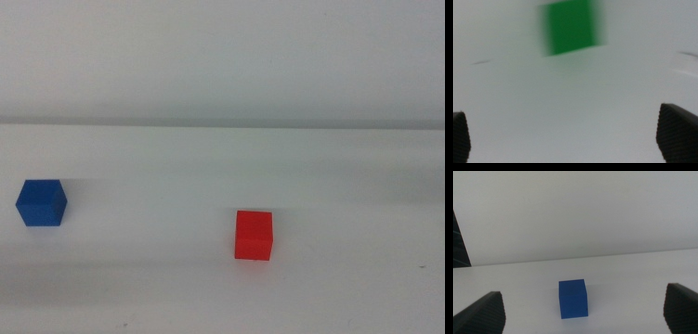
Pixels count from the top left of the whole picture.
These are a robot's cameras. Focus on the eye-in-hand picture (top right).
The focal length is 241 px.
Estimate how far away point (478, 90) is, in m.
0.277
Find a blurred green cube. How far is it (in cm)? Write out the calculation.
Location: (571, 23)
Endpoints: (546, 28), (594, 21)
Size in pixels = √((594 - 546)² + (28 - 21)²) = 49 px
Actual size ≈ 4.6 cm
Depth = focal length × actual size / size in pixels = 241 × 4.6 / 49 = 22.6 cm
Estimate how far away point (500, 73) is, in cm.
27.7
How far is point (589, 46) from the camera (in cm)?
23.3
